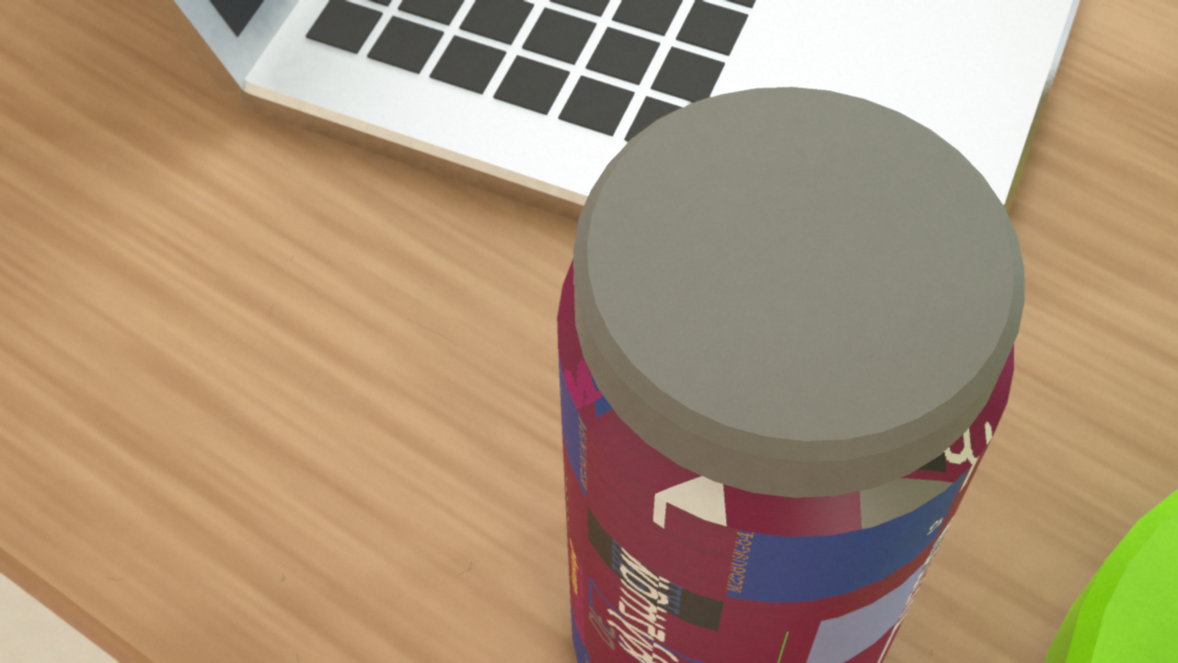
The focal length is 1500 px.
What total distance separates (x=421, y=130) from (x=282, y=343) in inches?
2.69

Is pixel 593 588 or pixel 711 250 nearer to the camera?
pixel 711 250

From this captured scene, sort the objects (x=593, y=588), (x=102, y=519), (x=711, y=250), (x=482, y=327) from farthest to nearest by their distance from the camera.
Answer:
1. (x=482, y=327)
2. (x=102, y=519)
3. (x=593, y=588)
4. (x=711, y=250)

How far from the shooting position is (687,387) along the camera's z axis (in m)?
0.198

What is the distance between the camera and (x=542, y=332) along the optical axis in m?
0.379

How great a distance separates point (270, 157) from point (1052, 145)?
8.41 inches

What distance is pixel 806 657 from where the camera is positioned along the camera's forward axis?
25.4cm

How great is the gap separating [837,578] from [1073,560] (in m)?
0.144

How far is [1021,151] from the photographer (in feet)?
1.289

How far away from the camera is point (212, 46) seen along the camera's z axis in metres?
0.397

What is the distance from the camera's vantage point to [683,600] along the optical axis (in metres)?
0.239

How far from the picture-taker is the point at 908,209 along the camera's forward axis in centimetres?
21.3

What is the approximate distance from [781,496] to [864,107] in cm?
6.0

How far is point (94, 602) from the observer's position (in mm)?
343

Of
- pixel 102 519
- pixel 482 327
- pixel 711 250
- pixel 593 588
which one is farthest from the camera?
pixel 482 327

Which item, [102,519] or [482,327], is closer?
[102,519]

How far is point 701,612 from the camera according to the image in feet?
0.786

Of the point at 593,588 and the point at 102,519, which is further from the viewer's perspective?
the point at 102,519

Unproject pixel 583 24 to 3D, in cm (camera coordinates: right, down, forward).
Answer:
(-0.1, -8.5, 41.6)

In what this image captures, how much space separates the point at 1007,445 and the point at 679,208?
17.8 centimetres

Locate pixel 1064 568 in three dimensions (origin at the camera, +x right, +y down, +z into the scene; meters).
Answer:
(0.110, 0.055, 0.345)

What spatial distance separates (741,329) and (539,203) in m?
0.198

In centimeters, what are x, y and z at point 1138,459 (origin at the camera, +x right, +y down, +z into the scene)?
(13.2, 3.1, 36.0)
